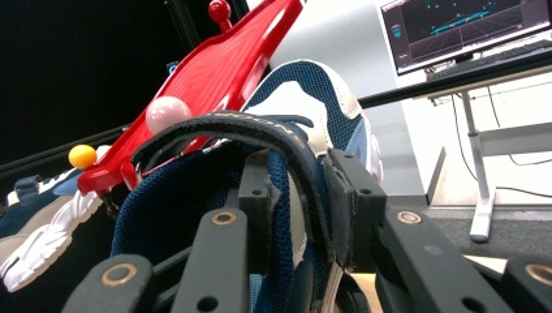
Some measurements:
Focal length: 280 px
Between the monitor at pixel <461, 25> and the spot at <160, 148>, the object deeper in the scene is the monitor at pixel <461, 25>.
Weighing the spot at <445, 24> against the spot at <425, 162> for camera distance, the nearer is the spot at <445, 24>.
The spot at <514, 127> has a depth from the camera of 1.34 m.
Between the spot at <387, 21> and the spot at <234, 116>, the one closer to the camera is the spot at <234, 116>.
In camera coordinates, the spot at <42, 89> has a depth of 1.05 m.
The straight-line distance between the spot at <445, 24> and the monitor at pixel <461, 25> is 0.07 m.
